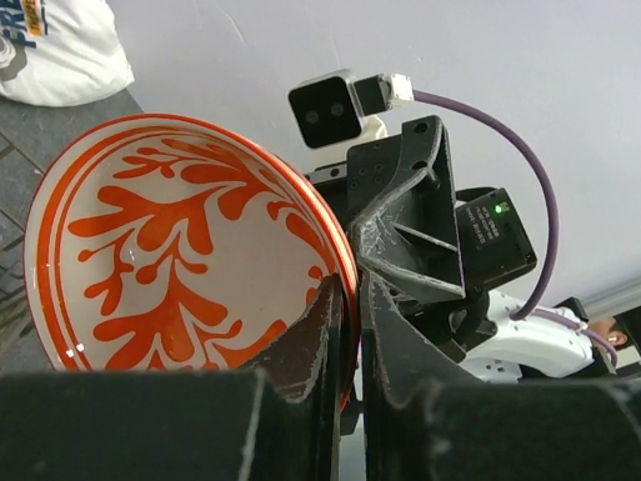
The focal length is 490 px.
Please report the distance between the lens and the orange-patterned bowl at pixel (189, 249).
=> 182 mm
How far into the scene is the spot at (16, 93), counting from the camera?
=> 488 mm
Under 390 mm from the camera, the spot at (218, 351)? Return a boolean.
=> true
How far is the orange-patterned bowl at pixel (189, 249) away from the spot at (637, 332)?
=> 939 mm
